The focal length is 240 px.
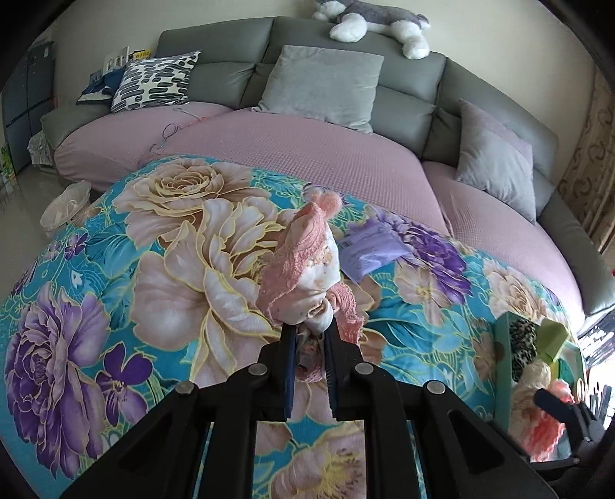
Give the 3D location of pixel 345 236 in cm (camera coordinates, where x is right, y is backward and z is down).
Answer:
(5.0, -30.2, -3.7)

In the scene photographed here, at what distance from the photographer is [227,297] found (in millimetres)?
212

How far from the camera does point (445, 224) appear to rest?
468mm

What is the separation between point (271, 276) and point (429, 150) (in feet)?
3.130

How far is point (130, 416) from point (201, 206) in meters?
0.259

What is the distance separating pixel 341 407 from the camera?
65 mm

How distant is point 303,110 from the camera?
25.02 inches

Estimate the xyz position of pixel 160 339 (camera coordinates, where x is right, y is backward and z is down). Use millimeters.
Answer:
(-128, -171, 66)

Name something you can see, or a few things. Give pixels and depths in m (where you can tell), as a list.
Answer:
- plush toy (377, 23)
- floral blanket (115, 268): 0.198 m

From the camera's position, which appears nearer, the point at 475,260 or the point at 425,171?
the point at 475,260

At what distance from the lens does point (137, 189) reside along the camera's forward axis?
286 mm

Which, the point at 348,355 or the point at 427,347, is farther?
the point at 427,347

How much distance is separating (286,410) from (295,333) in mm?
40

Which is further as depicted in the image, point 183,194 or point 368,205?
point 368,205

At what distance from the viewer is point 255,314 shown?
20.9 cm

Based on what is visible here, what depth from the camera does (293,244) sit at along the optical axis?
9.6cm

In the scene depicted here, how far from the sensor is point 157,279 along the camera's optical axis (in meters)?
0.205

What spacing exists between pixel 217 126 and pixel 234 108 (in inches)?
17.22
